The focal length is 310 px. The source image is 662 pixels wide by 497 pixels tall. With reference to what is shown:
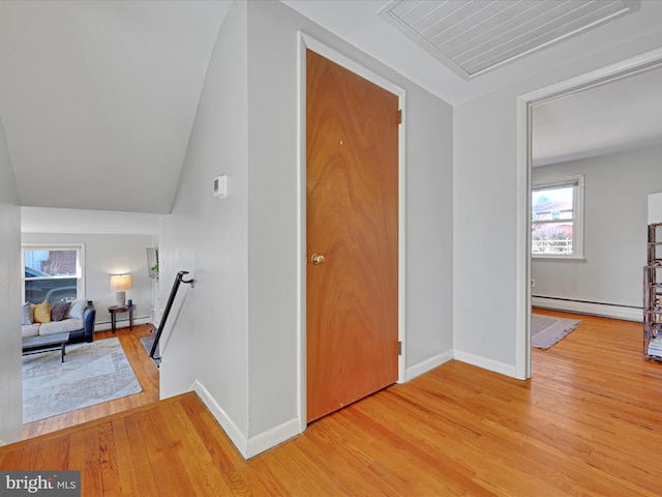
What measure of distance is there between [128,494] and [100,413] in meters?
4.18

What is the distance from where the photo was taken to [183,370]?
2537mm

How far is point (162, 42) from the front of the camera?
5.60 feet

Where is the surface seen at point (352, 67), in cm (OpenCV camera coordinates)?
(13, -109, 187)

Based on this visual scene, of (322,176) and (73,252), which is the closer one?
(322,176)

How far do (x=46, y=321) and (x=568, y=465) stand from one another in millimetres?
8314

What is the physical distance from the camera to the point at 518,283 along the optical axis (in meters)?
2.30

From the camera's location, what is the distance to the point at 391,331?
7.14 ft

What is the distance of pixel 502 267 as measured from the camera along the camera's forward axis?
2402 millimetres

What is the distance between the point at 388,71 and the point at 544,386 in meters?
2.46

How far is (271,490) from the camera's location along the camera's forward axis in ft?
4.14

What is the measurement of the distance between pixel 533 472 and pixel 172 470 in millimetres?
1589

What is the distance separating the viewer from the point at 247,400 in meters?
1.46

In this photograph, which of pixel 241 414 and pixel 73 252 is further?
pixel 73 252

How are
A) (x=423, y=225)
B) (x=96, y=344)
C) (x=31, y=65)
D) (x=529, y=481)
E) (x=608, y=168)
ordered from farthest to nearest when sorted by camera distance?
(x=96, y=344) > (x=608, y=168) > (x=423, y=225) > (x=31, y=65) > (x=529, y=481)

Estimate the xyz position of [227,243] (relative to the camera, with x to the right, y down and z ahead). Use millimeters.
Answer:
(-557, -25, 1657)

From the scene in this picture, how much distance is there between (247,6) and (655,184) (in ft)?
17.0

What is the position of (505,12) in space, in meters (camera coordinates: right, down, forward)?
(0.93, -1.26, 1.65)

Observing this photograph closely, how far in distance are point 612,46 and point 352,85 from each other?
1.64 meters

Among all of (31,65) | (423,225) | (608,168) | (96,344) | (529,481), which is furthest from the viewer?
(96,344)

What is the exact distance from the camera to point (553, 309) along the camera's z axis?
15.8 feet

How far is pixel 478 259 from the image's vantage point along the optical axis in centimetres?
255

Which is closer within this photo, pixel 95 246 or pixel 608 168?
pixel 608 168
